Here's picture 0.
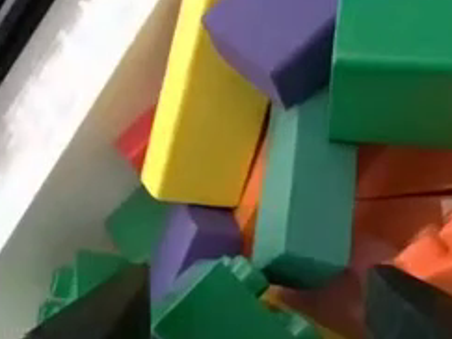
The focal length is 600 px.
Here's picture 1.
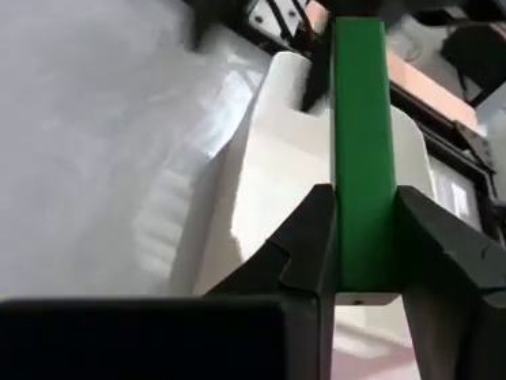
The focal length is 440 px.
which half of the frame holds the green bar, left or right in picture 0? Right
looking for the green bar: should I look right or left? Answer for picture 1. Right
